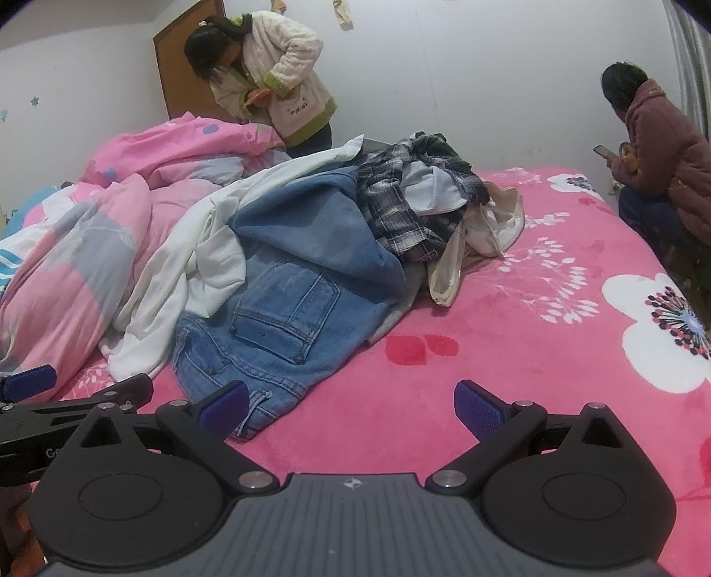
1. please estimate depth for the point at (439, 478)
Its depth is about 0.052 m.
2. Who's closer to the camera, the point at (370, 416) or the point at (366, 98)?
Pretty sure it's the point at (370, 416).
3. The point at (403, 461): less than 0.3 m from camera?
Yes
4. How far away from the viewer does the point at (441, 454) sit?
Approximately 0.206 m.
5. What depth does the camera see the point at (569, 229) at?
Around 0.440 m.
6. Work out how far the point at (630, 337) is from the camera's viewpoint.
Roughly 0.227 m.
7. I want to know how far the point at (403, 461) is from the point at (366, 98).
roughly 1.562 m
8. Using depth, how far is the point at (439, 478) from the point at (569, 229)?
I get 0.533 m.
